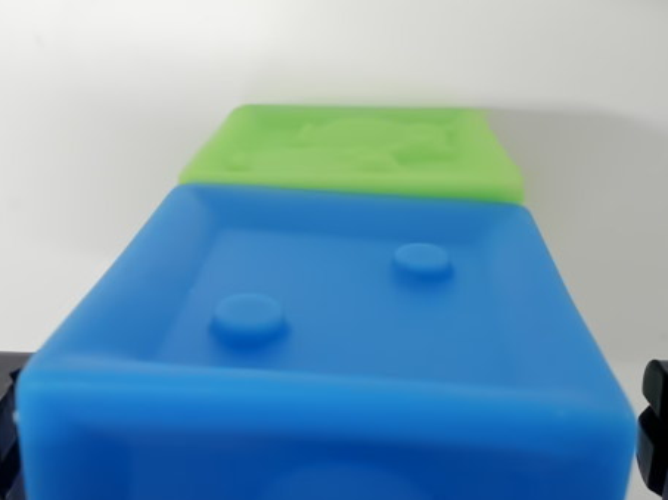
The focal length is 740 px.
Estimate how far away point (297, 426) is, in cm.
6.7
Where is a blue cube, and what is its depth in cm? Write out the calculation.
Pixel: (230, 398)
Opposite edges: (34, 357), (602, 357)
Size in pixels = 602 - 34 = 568 px
Real size ≈ 5.4 cm
Distance = focal length * real size / size in pixels = 740 * 5.4 / 568 = 7.0 cm
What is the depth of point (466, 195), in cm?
11.5
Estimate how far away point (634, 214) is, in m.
0.17
